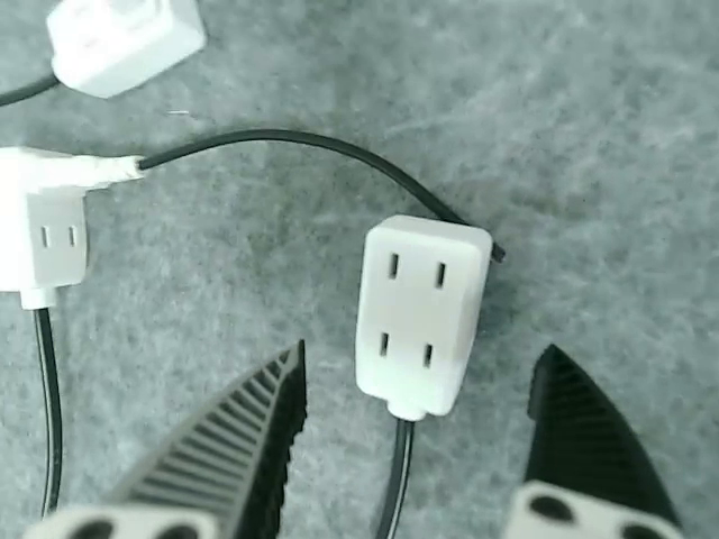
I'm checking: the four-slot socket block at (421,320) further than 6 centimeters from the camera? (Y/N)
Y
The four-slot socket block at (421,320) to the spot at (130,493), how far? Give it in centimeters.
Approx. 7.8 centimeters
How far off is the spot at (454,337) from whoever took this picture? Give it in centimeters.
Approx. 13.1 centimeters
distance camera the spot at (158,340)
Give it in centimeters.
Approx. 17.7 centimeters
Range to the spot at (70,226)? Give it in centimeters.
Approx. 17.8 centimeters
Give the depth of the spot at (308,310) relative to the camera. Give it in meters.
Approx. 0.160 meters
